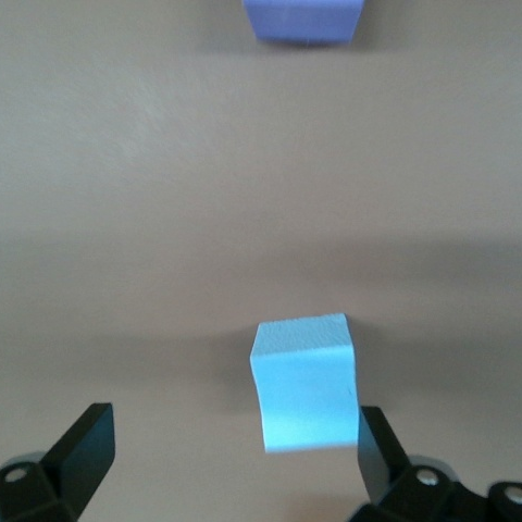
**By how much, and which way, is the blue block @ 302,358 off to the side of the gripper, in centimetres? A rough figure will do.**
Around 3 cm right.

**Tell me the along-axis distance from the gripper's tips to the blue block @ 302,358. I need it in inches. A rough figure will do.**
3 in from the fingertips.

